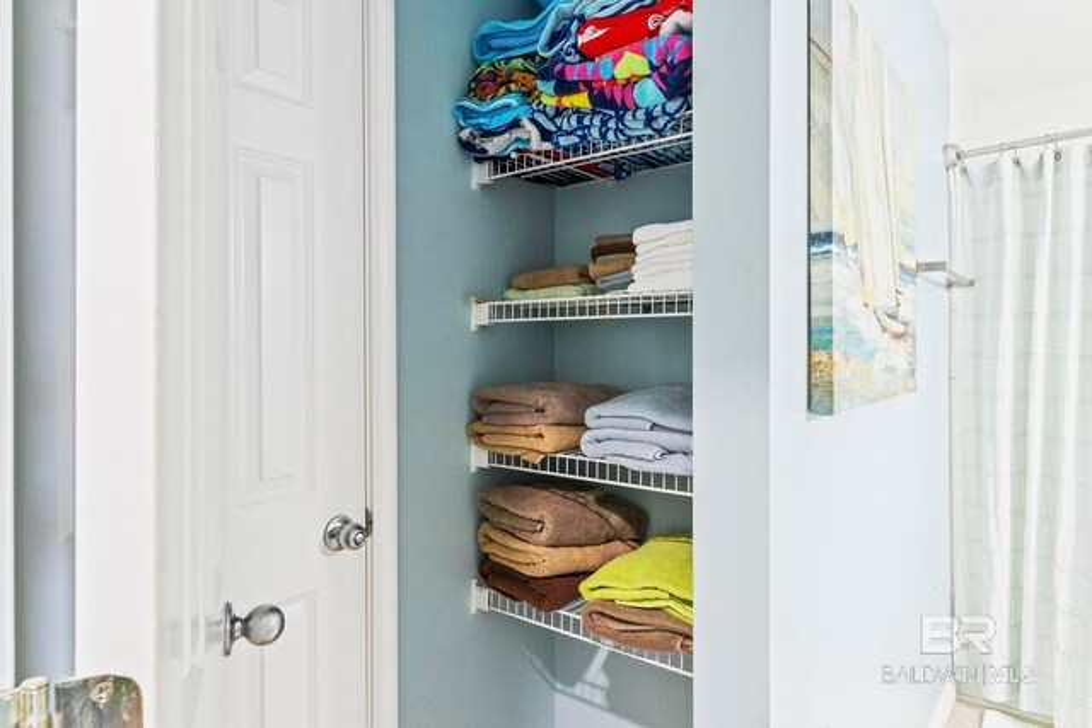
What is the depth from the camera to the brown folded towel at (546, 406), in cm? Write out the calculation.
Edge pixels: (471, 394), (619, 394)
Actual size parallel to the image plane ≈ 33.5 cm
Size in pixels = 619 - 471 = 148 px
Focal length ≈ 660 px
Distance = focal length · actual size / size in pixels = 660 · 33.5 / 148 = 149.4 cm
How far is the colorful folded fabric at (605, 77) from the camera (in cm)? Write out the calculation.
Edge pixels: (541, 98), (692, 60)
Actual size parallel to the image plane ≈ 30.0 cm
Size in pixels = √((692 - 541)² + (98 - 60)²) = 156 px
Distance = focal length · actual size / size in pixels = 660 · 30.0 / 156 = 126.9 cm
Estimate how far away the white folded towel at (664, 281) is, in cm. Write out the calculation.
Edge pixels: (628, 286), (693, 281)
Actual size parallel to the image plane ≈ 13.0 cm
Size in pixels = √((693 - 628)² + (286 - 281)²) = 65 px
Distance = focal length · actual size / size in pixels = 660 · 13.0 / 65 = 132.0 cm
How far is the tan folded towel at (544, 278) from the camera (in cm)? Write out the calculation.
Edge pixels: (508, 281), (588, 273)
Actual size parallel to the image plane ≈ 18.6 cm
Size in pixels = √((588 - 508)² + (281 - 273)²) = 80 px
Distance = focal length · actual size / size in pixels = 660 · 18.6 / 80 = 153.5 cm
